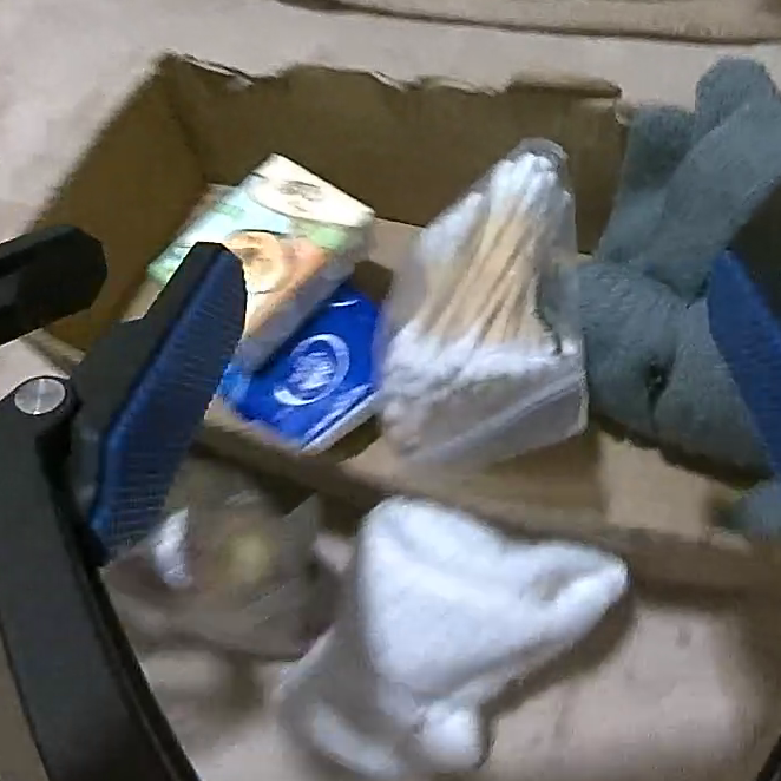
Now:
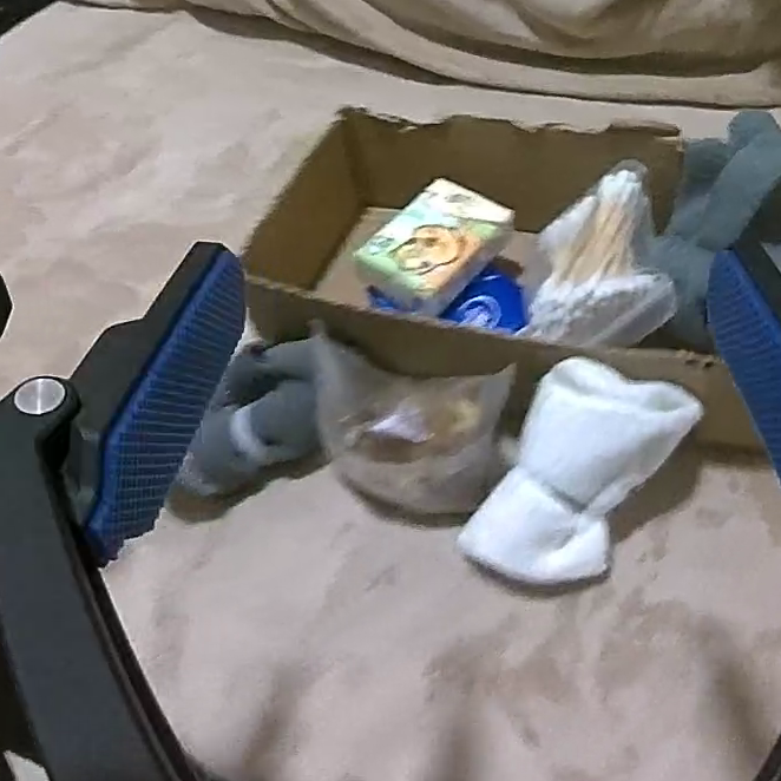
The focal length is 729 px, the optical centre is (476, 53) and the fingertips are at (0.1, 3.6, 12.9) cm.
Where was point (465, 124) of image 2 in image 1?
[314, 78]
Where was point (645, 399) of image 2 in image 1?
[525, 579]
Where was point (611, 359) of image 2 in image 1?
[469, 507]
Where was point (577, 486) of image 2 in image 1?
[419, 680]
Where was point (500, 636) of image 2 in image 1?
out of view
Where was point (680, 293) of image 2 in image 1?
[597, 369]
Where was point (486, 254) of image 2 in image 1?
[339, 267]
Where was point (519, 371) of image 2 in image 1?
[326, 505]
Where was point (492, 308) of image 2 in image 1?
[338, 355]
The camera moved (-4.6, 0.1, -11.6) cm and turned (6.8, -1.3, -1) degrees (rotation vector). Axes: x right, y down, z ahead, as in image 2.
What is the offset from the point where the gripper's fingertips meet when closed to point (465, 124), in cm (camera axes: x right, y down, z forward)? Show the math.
Match in image 1: (314, 78)
Lens distortion: small
Corrected for the turn = (314, 78) rotated by (-6.8, 1.3, 1) degrees = (328, 162)
Disparity in x = 328 − 465 = -137 px
Pixels from centre = 328 − 476 = -148 px
Depth = (focal length × move right − pixels from centre × move ahead) ÷ disparity = (729 × (-4.6) − (-148) × (-11.6)) ÷ (-137) = (-3353.4 − 1716.8) ÷ (-137) = -5070.2 ÷ (-137) = 37.0 cm
Right of the camera = (x − centre x) × depth ÷ focal length = (465 − 476) × 37.0 ÷ 729 = -0.6 cm
Down from the camera = (y − centre y) × depth ÷ focal length = (124 − 53) × 37.0 ÷ 729 = 3.6 cm
From the fingertips = (right, down, depth) − fingertips = (-0.6, 3.6, 37.0) − (0.1, 3.6, 12.9) = (-0.7, 0.0, 24.1) cm
Would the fingertips close on that exact spot? no
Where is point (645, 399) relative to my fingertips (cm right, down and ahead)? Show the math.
Match in image 1: (525, 579)
Lens distortion: too large to triangulate
Estimated depth ≈ 21.6 cm
Right of the camera ≈ 5.6 cm
Down from the camera ≈ 11.4 cm
From the fingertips = (right, down, depth) − fingertips = (5.6, 11.4, 21.6) − (0.1, 3.6, 12.9) = (5.5, 7.8, 8.7) cm
Would the fingertips close on that exact spot? no
